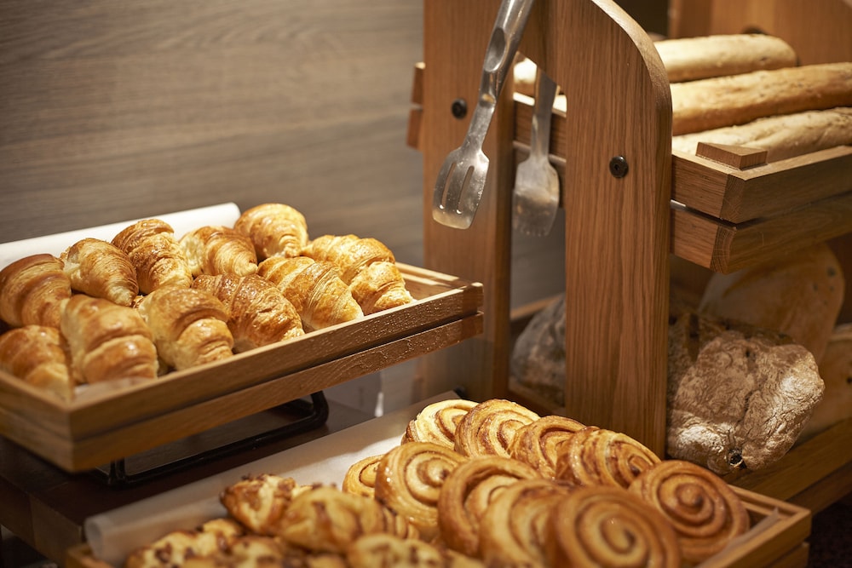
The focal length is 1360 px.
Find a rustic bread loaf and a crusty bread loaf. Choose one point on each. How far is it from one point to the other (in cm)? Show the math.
Rustic bread loaf: at (736, 393), depth ~ 142.7 cm
Crusty bread loaf: at (723, 55), depth ~ 164.1 cm
Gap across the image ~ 39.3 cm
Depth gap = 164.1 - 142.7 = 21.4 cm
Total distance = sqrt(gap across the image**2 + depth gap**2) = sqrt(39.3**2 + 21.4**2) = 44.7 cm
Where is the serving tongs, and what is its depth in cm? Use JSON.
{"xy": [538, 169], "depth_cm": 147.9}
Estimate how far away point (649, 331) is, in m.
1.379
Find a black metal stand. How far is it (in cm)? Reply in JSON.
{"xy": [293, 428], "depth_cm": 143.4}
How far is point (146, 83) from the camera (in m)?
1.530
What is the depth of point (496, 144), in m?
1.505
